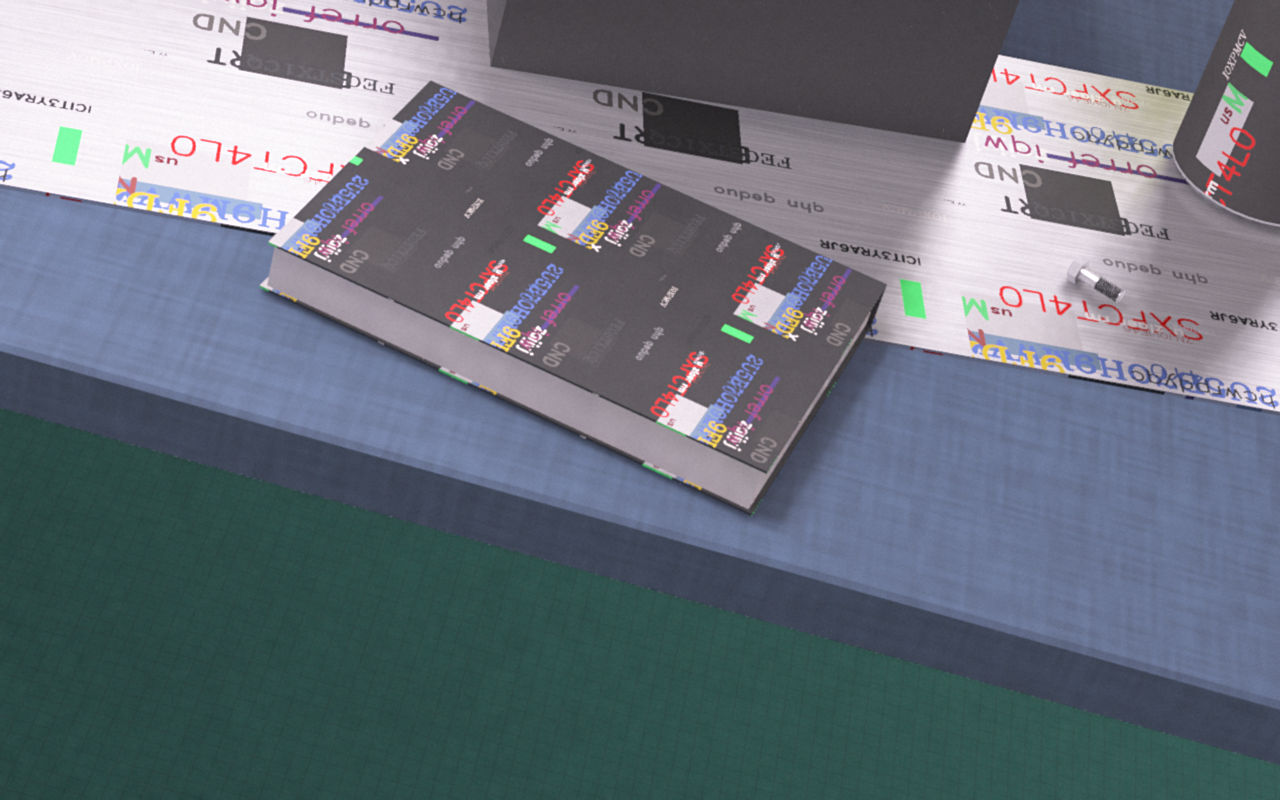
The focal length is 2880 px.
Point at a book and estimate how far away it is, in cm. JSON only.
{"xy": [579, 292], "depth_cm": 101.3}
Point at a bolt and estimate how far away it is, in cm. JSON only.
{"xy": [1093, 279], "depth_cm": 112.2}
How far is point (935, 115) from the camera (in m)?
1.178
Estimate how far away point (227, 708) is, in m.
1.909
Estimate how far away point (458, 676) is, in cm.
198.3
